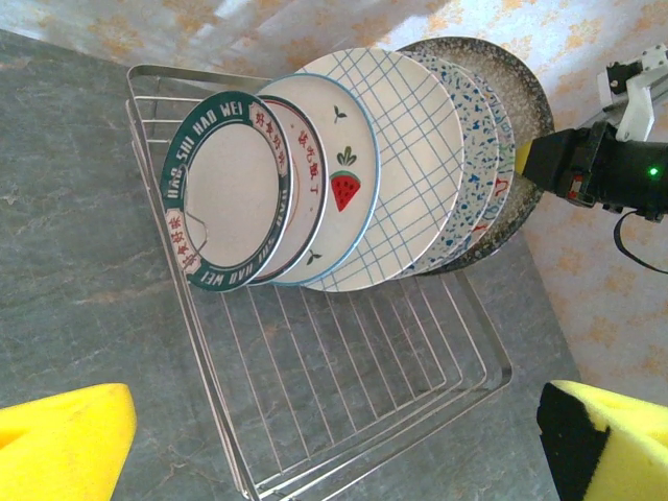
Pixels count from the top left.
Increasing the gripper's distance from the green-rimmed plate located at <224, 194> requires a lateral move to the right.
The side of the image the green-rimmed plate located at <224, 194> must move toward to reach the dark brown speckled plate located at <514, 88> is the right.
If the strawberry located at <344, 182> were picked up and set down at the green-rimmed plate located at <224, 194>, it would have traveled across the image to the left.
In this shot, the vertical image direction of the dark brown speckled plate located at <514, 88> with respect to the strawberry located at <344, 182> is up.
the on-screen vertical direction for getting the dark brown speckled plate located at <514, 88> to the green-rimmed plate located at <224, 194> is down
